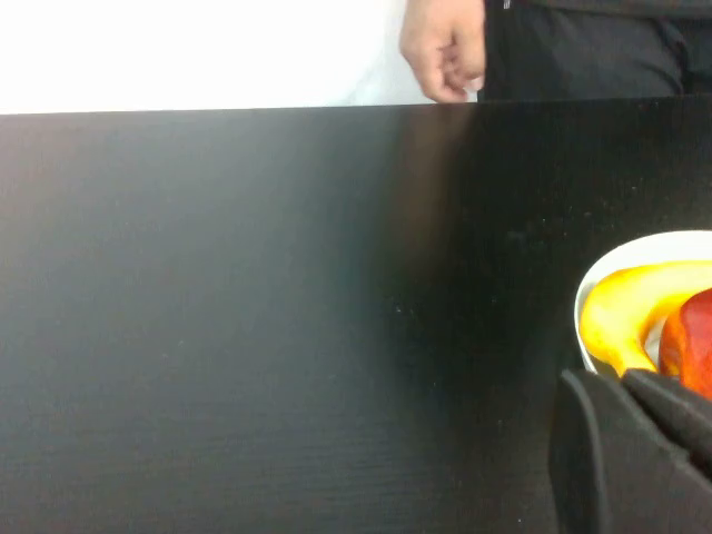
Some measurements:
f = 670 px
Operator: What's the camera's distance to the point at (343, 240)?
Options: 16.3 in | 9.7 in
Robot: 16.3 in
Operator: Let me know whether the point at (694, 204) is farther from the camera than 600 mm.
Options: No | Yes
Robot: No
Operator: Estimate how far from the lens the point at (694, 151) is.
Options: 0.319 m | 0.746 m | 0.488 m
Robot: 0.488 m
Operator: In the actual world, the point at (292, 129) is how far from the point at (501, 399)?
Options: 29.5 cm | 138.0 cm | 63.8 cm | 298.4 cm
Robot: 29.5 cm
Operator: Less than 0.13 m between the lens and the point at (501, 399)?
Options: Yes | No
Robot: No
